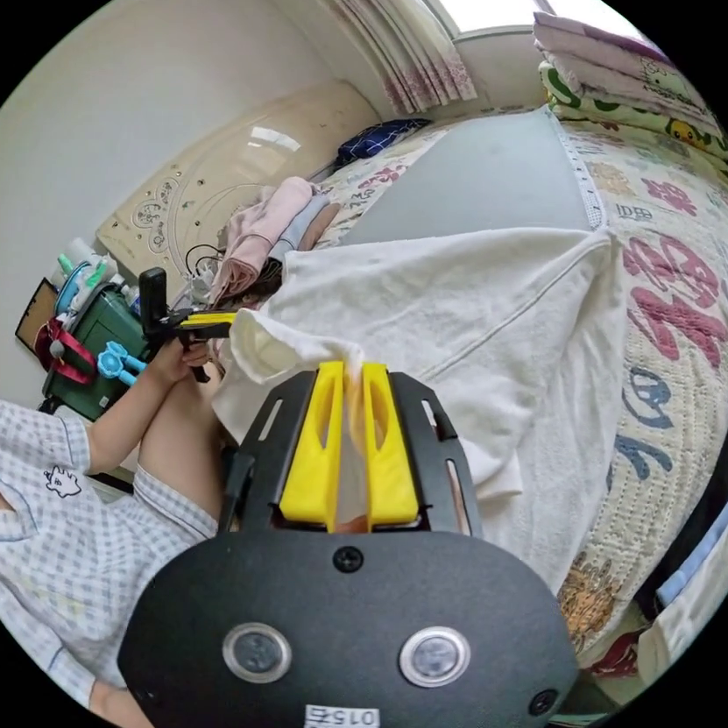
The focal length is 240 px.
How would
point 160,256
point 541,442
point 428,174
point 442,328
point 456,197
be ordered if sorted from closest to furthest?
point 541,442, point 442,328, point 456,197, point 428,174, point 160,256

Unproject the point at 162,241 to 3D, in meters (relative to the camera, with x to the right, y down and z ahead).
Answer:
(-0.996, -0.620, 0.883)

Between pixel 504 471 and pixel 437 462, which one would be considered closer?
pixel 437 462

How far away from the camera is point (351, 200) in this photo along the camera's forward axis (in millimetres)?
737

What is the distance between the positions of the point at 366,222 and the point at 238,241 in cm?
33.5

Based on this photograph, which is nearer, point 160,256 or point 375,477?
point 375,477

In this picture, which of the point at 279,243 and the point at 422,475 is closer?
the point at 422,475

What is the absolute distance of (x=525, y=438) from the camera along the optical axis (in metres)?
0.166

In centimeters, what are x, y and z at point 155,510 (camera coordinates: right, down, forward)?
(-40.9, 29.0, 32.3)

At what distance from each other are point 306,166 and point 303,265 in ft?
4.484

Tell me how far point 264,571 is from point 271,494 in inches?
0.91

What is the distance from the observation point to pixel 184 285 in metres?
1.008

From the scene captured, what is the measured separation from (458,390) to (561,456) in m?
0.106

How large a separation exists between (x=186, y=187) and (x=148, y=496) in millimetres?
1412

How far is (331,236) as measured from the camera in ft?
2.071

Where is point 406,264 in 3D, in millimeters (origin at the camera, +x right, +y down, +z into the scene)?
(53, -124, 290)

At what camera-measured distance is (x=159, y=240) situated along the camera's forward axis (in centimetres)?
87.1

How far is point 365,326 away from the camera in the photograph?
0.984ft

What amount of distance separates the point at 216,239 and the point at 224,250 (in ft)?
1.145

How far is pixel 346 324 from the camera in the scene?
31.6cm

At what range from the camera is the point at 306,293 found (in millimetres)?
389

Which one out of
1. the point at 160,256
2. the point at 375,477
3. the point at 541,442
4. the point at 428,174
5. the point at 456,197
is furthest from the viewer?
the point at 160,256

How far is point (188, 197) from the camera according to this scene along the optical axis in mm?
907
